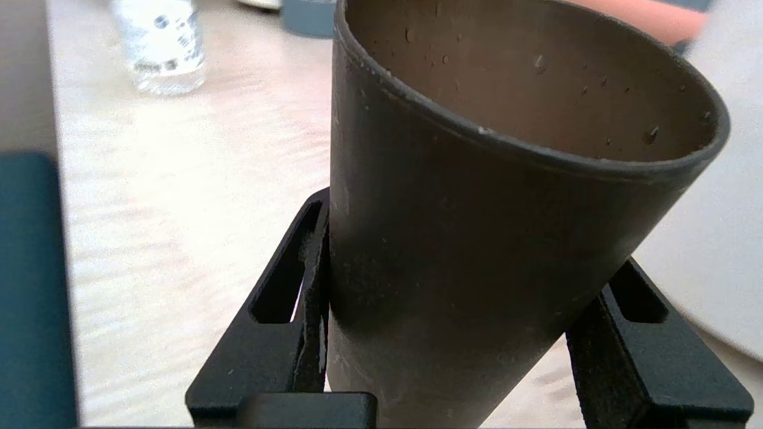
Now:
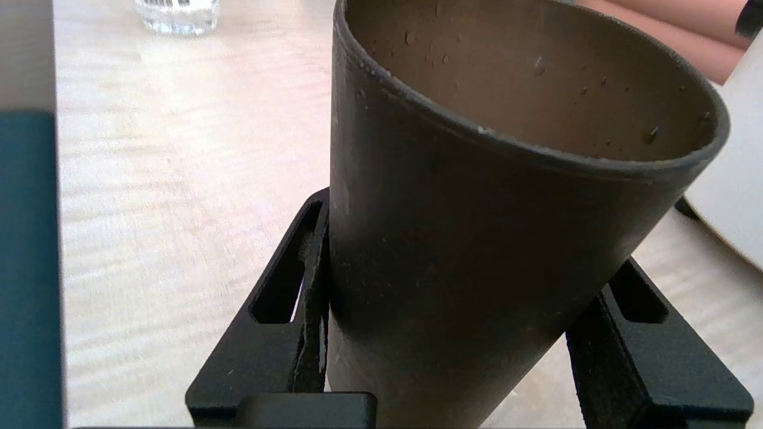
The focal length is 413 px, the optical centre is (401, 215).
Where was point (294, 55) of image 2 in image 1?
[273, 110]
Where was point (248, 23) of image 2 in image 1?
[231, 78]
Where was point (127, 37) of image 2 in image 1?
[121, 100]
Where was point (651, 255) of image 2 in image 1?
hidden
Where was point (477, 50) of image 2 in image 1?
moved
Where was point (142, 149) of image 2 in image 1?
[138, 212]
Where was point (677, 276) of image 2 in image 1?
hidden
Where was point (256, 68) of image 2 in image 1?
[239, 125]
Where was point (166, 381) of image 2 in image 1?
[163, 422]
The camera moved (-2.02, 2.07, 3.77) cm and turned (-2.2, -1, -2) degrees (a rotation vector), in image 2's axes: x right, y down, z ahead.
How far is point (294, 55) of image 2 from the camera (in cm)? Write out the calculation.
In image 1: (273, 110)
Lens distortion: small
Corrected for the turn = (273, 110) rotated by (2.2, 1, 2) degrees = (284, 89)
Parallax in y = 89 - 55 = 34 px
Pixels from centre = 89 - 215 = -126 px
Depth = (focal length × move down - pixels from centre × move ahead) / parallax = (413 × 2.07 - (-126) × 3.77) / 34 = (854.91 - (-475.02)) / 34 = 1329.93 / 34 = 39.1 cm
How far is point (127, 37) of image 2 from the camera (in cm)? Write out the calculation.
In image 1: (121, 100)
Lens distortion: small
Corrected for the turn = (121, 100) rotated by (2.2, 1, 2) degrees = (133, 75)
Parallax in y = 75 - 37 = 38 px
Pixels from centre = 75 - 215 = -140 px
Depth = (focal length × move down - pixels from centre × move ahead) / parallax = (413 × 2.07 - (-140) × 3.77) / 38 = (854.91 - (-527.8)) / 38 = 1382.71 / 38 = 36.4 cm
